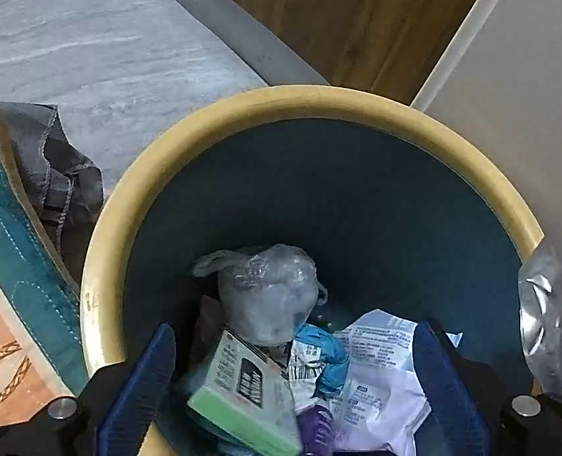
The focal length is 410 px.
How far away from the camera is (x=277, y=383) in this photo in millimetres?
285

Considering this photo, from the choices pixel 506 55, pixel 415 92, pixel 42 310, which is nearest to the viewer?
pixel 42 310

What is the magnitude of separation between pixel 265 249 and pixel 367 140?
0.392ft

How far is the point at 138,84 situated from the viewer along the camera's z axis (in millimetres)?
553

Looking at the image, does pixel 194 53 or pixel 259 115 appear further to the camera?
pixel 194 53

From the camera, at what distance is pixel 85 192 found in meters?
0.366

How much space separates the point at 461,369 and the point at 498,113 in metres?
0.201

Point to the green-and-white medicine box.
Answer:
[245,397]

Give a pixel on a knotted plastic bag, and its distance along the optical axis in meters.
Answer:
(269, 293), 0.302 meters

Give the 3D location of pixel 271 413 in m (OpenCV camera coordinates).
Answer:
(-0.006, 0.117, 0.239)

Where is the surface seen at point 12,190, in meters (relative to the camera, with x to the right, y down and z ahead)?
(-0.183, -0.025, 0.235)

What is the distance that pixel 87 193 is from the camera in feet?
1.217

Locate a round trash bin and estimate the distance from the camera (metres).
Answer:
[110,293], 0.156 metres

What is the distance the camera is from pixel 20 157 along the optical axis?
277 mm

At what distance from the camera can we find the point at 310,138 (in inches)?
9.82

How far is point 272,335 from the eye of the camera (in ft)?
1.007

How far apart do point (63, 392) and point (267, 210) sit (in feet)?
0.603

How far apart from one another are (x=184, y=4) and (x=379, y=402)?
70.2cm

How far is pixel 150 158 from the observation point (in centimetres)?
19.1

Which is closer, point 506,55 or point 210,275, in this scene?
point 506,55
